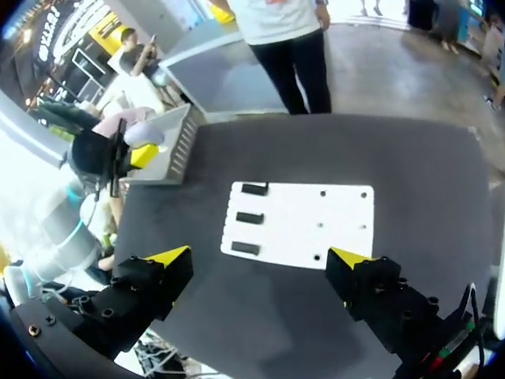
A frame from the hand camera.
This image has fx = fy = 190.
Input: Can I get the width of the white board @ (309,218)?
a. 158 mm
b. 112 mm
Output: a
